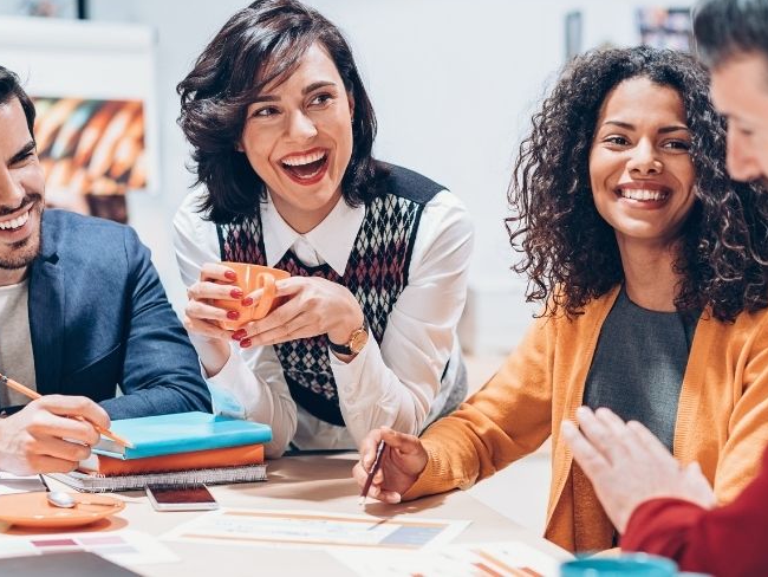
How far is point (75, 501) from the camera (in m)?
1.652
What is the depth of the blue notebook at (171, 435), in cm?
190.7
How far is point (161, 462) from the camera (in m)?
1.875
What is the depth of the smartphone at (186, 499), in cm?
176.1
